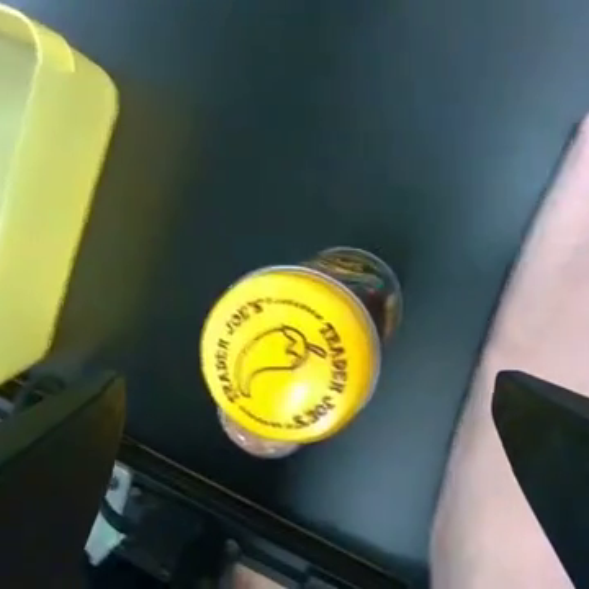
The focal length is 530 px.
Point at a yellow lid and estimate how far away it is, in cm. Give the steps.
Location: (288, 337)
Opposite edges: (227, 291), (352, 416)
Span in pixels = √((352 - 227)² + (416 - 291)²) = 177 px
Actual span ≈ 4.7 cm
Depth = focal length × actual span / span in pixels = 530 × 4.7 / 177 = 14.1 cm
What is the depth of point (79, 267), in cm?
29.1
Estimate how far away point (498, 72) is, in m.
0.213
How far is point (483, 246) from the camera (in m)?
0.224
